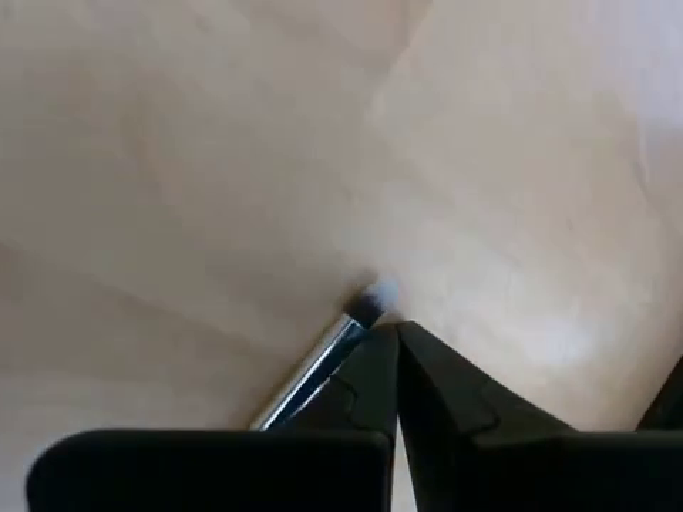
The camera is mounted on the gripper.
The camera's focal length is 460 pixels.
The range from the camera to the spot at column 521, row 108 is 0.088 metres.
The range from the camera to the spot at column 579, row 212 is 0.100 metres.
The range from the camera to the spot at column 668, row 34 is 0.104 metres.
